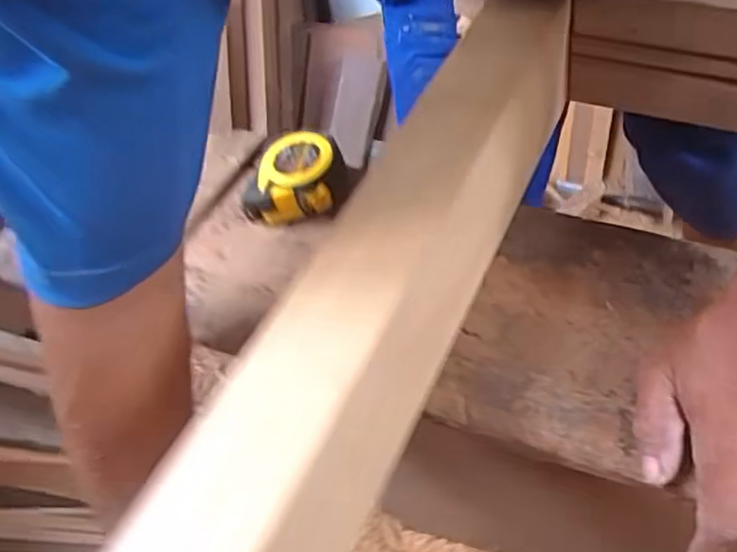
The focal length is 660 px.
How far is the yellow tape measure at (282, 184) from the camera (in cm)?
51.4
